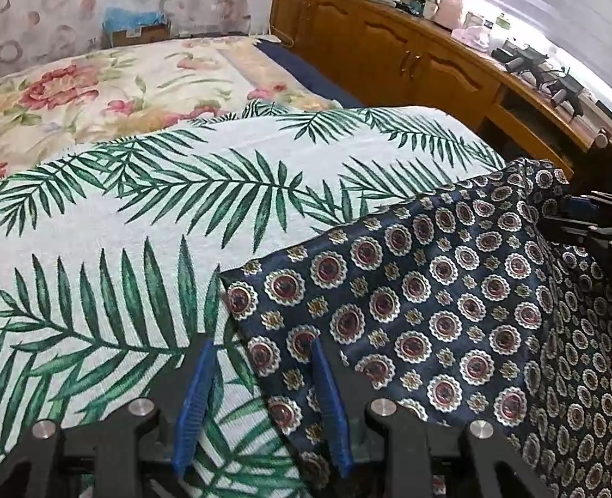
does the navy garment at <458, 324> exceed 300 millimeters in distance from the camera No.
Please tell me the depth of the palm-leaf sheet at <62, 307> as seen from the camera. Measure in millimeters. 119 millimeters.
Let me know the depth of the point at <67, 35>. Measure in millimeters. 1145 millimeters.
From where the camera sits, does the point at <208, 67> lie nearer than the point at <247, 297>? No.
How far apart are the palm-leaf sheet at <62, 307> and the point at <247, 297> in real space, point to point? Measure in millimeters. 86 millimeters.
